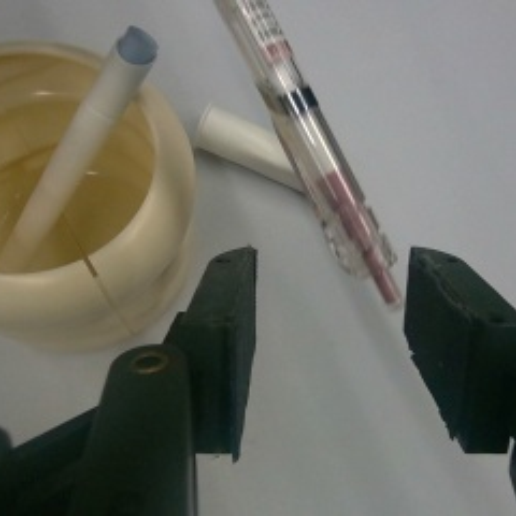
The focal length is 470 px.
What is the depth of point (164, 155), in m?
0.157
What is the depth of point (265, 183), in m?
0.269
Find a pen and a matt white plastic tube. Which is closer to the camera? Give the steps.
Pen: pixel (357, 241), depth ≈ 12.2 cm
Matt white plastic tube: pixel (231, 136), depth ≈ 24.9 cm
Depths: 12.2 < 24.9
Closer to the camera: pen
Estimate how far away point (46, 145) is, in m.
0.211
